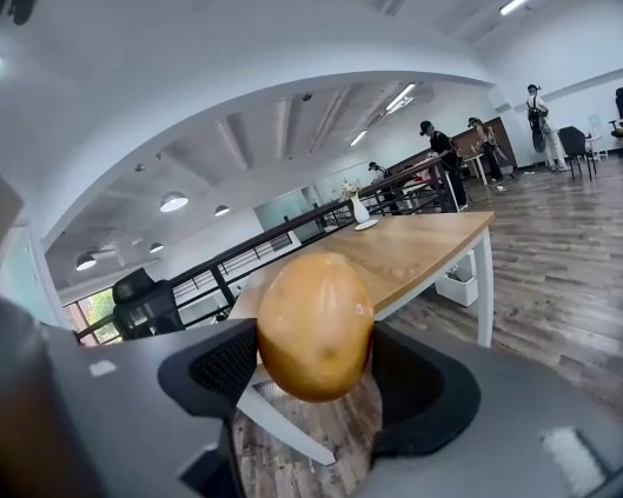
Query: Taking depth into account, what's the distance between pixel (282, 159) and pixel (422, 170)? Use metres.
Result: about 6.216m
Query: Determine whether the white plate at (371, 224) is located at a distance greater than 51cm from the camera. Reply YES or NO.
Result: YES
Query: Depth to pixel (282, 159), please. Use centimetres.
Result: about 663.0cm
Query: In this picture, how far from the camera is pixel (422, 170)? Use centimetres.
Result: about 160.6cm
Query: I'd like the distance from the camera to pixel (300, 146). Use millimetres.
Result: about 6144mm
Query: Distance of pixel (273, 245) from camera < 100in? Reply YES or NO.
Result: NO
